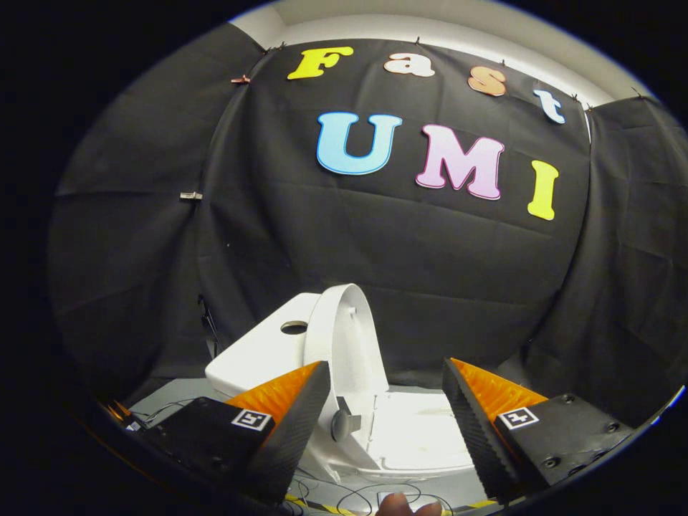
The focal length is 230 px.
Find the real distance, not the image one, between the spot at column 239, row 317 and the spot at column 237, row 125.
1017 mm

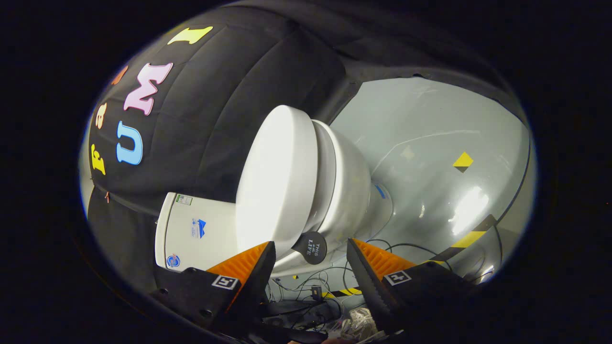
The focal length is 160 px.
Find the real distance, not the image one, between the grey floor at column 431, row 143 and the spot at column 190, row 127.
1006 mm

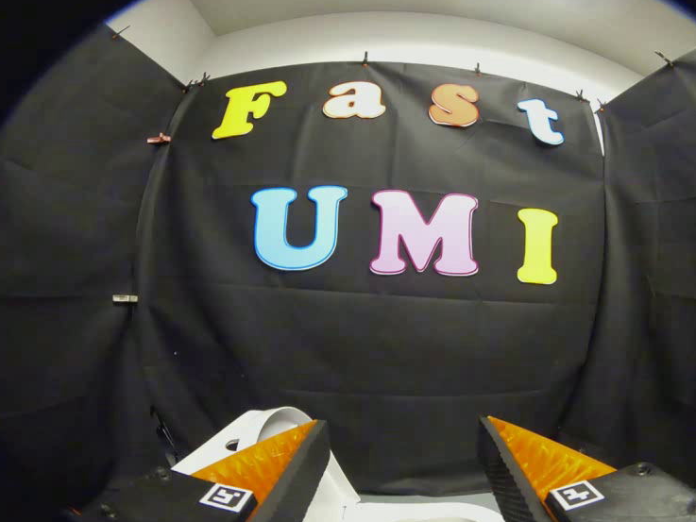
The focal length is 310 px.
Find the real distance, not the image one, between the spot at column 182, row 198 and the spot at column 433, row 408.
1276 mm

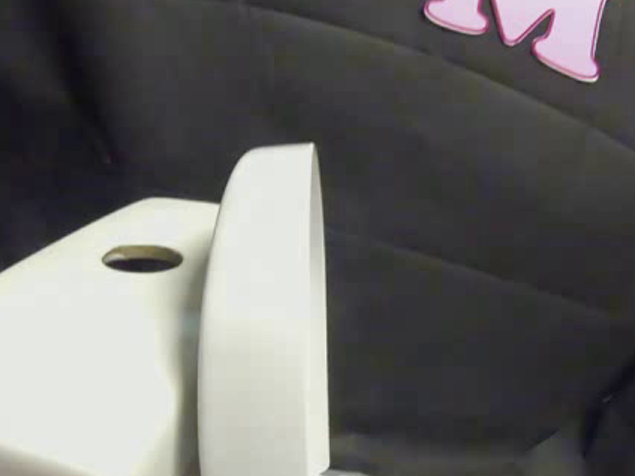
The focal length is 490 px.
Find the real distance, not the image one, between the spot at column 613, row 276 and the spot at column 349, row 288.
549 mm

